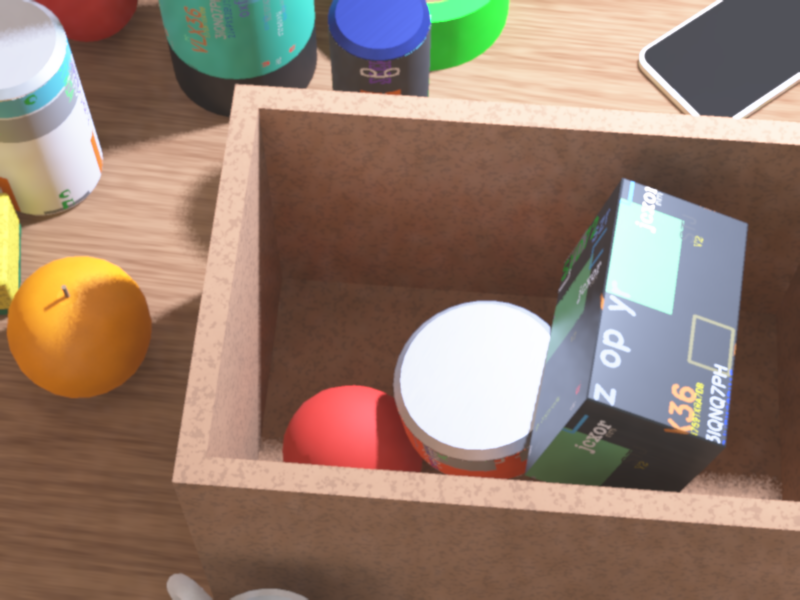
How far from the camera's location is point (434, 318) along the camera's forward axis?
30.15 inches

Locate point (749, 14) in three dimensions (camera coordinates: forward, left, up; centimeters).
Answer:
(95.8, -21.4, 17.5)

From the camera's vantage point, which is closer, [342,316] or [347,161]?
[347,161]

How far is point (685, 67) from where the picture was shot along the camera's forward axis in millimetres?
939

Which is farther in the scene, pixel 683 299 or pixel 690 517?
pixel 683 299

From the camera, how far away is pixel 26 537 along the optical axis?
0.811m

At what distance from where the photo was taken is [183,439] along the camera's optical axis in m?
0.653

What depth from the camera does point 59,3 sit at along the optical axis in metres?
0.913

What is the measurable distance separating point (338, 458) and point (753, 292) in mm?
253

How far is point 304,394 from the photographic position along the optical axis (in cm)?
84.5

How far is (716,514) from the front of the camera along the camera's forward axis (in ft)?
2.091

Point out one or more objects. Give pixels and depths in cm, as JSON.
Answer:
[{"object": "box", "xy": [641, 346], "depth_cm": 66.6}]

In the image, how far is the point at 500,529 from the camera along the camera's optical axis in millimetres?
662

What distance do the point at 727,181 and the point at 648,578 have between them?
0.638ft

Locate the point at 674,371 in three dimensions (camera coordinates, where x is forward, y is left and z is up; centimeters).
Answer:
(66.4, -11.6, -3.0)

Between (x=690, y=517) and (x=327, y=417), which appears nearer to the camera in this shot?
(x=690, y=517)

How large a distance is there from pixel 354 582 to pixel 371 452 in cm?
6.2

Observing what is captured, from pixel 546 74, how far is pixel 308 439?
305 millimetres
